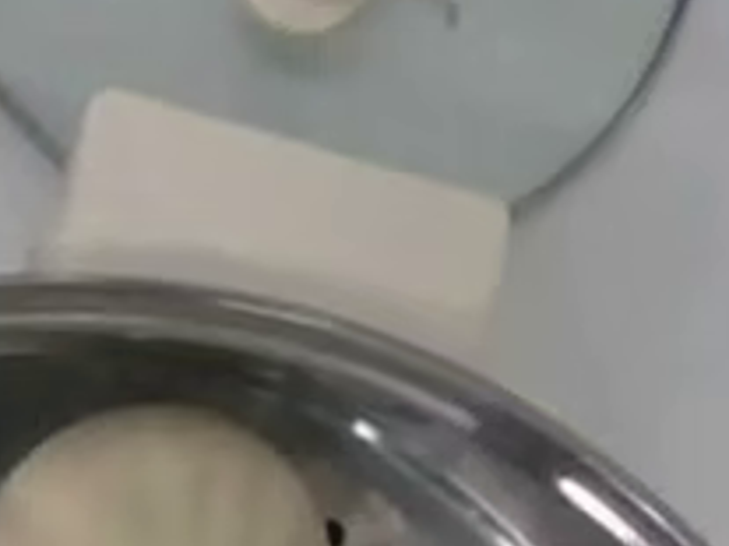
From where the picture was taken, the point at (x=656, y=392) is about 17 inches away.
The camera depth at the point at (x=466, y=199) is 9 inches.
The camera sees the point at (x=596, y=184) at a depth of 17 inches.
The point at (x=107, y=276) appears at a camera distance of 7 inches.
As the crow flies, the point at (x=403, y=33) to the point at (x=392, y=234) is 9 inches.
Seen from the camera, of the point at (x=392, y=234) and the point at (x=403, y=33) the further one is the point at (x=403, y=33).
